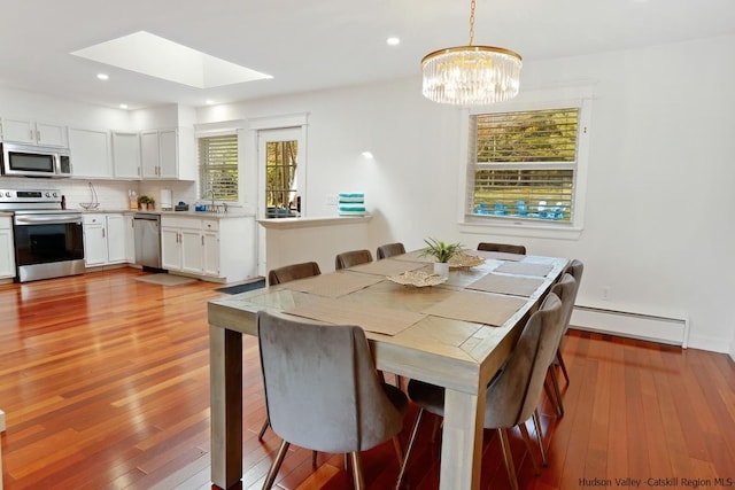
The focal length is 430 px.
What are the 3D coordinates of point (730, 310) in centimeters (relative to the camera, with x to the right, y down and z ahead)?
(297, 53, 347)

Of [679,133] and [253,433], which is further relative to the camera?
[679,133]

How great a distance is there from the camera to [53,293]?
195 inches

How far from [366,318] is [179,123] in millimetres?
5781

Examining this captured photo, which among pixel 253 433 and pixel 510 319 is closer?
pixel 510 319

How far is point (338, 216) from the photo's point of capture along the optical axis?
5145 millimetres

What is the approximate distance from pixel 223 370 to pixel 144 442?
760mm

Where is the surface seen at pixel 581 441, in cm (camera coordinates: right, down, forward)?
(110, 101, 219)

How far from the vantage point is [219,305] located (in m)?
1.72

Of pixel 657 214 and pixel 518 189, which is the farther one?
pixel 518 189

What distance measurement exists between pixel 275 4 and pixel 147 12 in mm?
974

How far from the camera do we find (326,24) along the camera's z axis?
3.28 meters

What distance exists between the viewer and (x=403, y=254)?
3.44 meters

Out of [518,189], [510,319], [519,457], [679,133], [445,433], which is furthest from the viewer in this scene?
[518,189]

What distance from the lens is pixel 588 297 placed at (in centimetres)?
398

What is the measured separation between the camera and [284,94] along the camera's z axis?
218 inches

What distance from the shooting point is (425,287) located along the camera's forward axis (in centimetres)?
221

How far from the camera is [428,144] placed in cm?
462

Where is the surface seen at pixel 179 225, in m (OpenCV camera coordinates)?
(-2.59, -0.27, 5.86)

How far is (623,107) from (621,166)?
51 cm

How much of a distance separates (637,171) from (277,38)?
330 centimetres

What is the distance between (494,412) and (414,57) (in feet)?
11.2

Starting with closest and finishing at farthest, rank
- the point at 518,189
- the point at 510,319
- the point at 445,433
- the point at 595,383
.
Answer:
1. the point at 445,433
2. the point at 510,319
3. the point at 595,383
4. the point at 518,189
